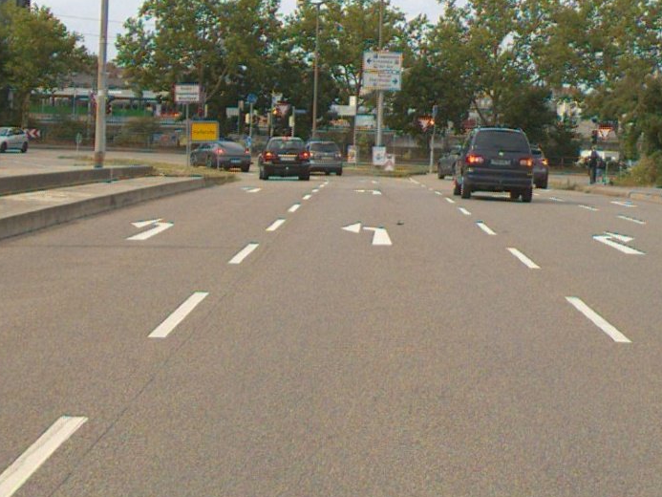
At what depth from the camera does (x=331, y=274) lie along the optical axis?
15500 mm

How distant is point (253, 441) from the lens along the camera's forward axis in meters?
7.50

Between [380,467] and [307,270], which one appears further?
[307,270]

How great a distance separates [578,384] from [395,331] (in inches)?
91.7

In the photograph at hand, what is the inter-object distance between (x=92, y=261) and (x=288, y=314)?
480cm

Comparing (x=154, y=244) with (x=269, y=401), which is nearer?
(x=269, y=401)

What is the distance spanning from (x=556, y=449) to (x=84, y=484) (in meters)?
2.21

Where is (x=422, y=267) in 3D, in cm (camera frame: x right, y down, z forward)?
(98, 19, 1654)

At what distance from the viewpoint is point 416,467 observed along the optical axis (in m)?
6.94

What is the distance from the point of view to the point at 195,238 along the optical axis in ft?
66.5

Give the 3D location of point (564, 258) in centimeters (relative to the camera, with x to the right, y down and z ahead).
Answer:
(273, 12, 1804)

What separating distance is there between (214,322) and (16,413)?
377 centimetres

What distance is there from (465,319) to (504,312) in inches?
27.4

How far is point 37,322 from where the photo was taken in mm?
11705

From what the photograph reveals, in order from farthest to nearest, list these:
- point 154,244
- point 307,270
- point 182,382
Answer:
point 154,244 → point 307,270 → point 182,382

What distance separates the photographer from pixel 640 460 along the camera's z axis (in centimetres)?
710

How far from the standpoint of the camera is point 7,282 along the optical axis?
1444 centimetres

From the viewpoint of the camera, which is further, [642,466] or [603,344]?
[603,344]

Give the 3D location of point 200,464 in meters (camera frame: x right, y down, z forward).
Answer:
(-0.57, 0.91, 6.98)

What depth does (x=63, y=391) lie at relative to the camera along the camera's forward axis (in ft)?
28.6

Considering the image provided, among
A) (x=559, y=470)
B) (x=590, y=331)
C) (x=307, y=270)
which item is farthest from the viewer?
(x=307, y=270)

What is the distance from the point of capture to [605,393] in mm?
8814

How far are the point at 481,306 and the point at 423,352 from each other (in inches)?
106
